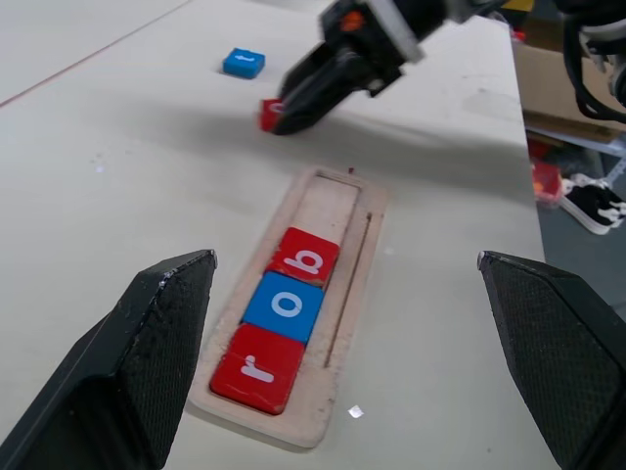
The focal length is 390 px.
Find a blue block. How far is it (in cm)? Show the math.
Location: (244, 64)
Edge pixels: (224, 59), (262, 68)
Apparent size = √((262 - 224)² + (68 - 59)²) = 39 px
True size ≈ 3.3 cm
Depth = focal length · true size / apparent size = 390 · 3.3 / 39 = 33.0 cm
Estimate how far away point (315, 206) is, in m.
0.237
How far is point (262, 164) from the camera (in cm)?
26.0
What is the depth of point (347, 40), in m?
0.247
